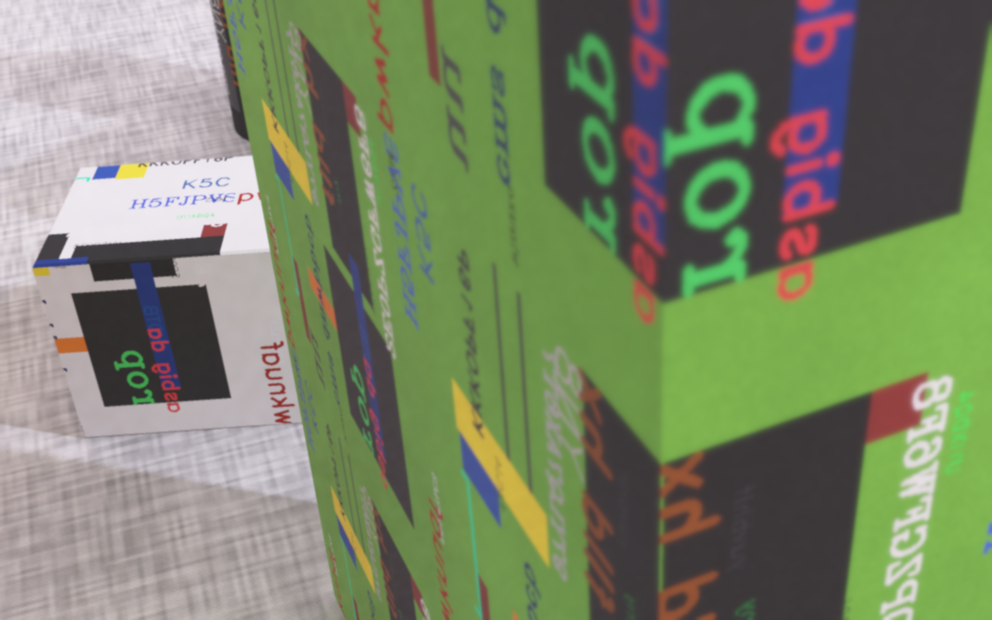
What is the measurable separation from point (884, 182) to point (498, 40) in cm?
4.2

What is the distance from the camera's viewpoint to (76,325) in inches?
17.04

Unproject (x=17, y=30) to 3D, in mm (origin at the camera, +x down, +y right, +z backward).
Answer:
(-168, -288, -787)

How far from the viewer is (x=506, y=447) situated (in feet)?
0.571

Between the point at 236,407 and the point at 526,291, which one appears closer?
the point at 526,291

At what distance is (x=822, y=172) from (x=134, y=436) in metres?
0.383

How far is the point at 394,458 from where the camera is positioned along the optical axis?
0.248 meters

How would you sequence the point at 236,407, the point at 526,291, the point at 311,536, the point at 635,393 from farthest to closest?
the point at 236,407, the point at 311,536, the point at 526,291, the point at 635,393

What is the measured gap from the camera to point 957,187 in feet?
0.402

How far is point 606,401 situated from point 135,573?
1.001 feet

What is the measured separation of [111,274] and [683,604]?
321 millimetres

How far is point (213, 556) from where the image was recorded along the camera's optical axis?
0.408 metres

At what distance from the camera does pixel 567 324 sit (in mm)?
139

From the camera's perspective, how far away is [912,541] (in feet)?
0.490

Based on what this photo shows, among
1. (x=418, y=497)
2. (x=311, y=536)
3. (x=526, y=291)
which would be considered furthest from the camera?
(x=311, y=536)

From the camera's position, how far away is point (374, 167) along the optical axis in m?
0.199

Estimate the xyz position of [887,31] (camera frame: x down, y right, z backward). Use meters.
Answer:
(-0.023, 0.033, -0.109)

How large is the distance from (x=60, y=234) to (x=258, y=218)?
66 mm

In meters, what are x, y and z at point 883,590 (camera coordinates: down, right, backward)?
(0.033, 0.045, -0.152)

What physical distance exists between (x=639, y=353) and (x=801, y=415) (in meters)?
0.020

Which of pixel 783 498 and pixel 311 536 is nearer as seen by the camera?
pixel 783 498

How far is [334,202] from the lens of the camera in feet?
0.768
